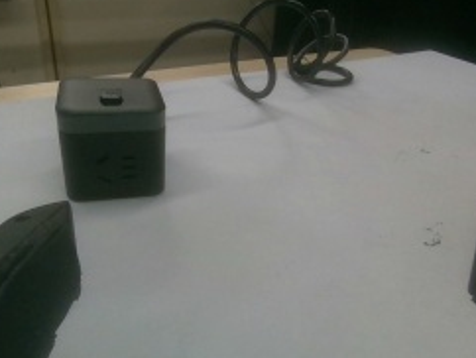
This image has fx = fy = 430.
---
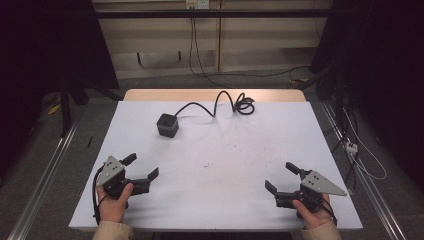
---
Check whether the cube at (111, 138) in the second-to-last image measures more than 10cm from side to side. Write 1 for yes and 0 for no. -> 0
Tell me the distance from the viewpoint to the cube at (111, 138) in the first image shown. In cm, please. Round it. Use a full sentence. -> The estimated depth of the cube at (111, 138) in the first image shown from the camera is 24cm.
